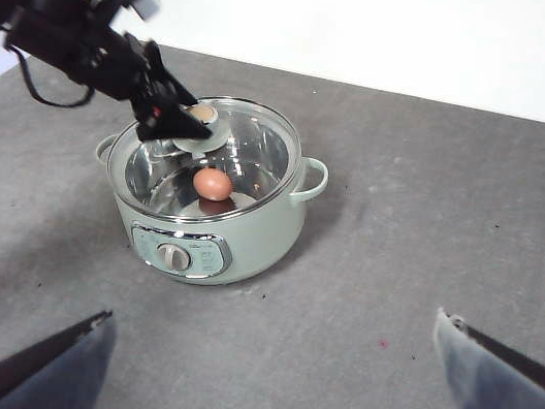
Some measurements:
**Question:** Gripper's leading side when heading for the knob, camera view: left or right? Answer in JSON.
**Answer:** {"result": "left"}

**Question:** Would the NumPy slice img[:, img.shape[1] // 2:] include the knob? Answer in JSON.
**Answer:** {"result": "no"}

